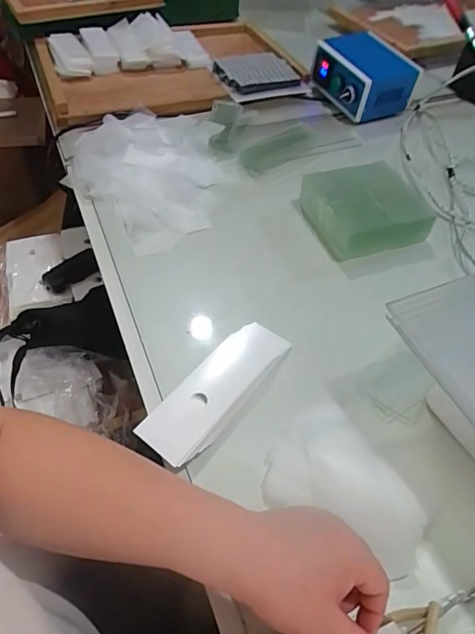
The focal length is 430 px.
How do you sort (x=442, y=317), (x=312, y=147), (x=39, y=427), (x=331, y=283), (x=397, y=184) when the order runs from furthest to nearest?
(x=312, y=147) > (x=397, y=184) > (x=331, y=283) > (x=442, y=317) > (x=39, y=427)

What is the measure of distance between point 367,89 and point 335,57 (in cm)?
10.4

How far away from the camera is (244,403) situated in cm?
42.5

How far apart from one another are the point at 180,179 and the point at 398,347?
0.390 m

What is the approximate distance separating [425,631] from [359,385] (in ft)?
0.704

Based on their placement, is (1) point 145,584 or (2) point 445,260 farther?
(1) point 145,584

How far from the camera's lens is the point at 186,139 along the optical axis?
0.669 m

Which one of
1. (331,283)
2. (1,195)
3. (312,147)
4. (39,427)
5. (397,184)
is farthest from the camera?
(1,195)

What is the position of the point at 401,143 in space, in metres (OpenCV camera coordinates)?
(0.292, -0.308, 0.763)

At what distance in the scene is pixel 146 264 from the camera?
555 millimetres

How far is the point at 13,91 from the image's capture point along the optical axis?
1.507 m

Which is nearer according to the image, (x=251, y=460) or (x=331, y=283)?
(x=251, y=460)

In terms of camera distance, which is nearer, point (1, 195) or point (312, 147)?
point (312, 147)

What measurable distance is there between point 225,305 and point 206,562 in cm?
31.5

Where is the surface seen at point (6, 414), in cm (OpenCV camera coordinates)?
(-17.4, 7.4, 32.2)

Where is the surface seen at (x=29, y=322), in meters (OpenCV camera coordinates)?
(-0.345, 0.009, 0.708)

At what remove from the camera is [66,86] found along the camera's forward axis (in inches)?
30.38

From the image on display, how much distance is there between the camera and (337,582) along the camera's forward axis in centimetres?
26.6

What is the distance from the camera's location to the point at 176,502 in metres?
0.291

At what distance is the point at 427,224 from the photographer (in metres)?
0.579

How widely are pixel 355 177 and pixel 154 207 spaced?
0.956 ft

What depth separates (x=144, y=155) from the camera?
25.70 inches

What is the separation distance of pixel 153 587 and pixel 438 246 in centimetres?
66.8
